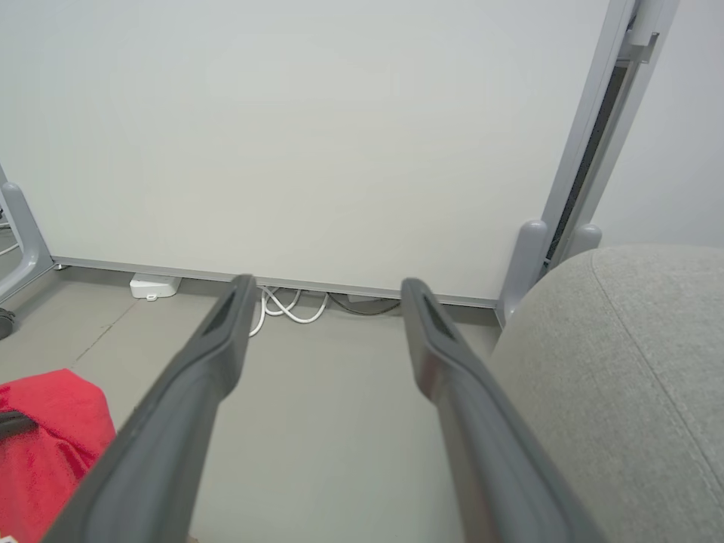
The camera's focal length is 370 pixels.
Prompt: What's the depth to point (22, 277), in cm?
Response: 67.3 cm

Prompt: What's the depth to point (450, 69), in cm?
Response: 49.3 cm

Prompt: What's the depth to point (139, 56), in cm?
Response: 50.6 cm

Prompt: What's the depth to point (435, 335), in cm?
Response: 8.4 cm

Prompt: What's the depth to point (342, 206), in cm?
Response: 61.4 cm

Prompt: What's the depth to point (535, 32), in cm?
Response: 46.3 cm

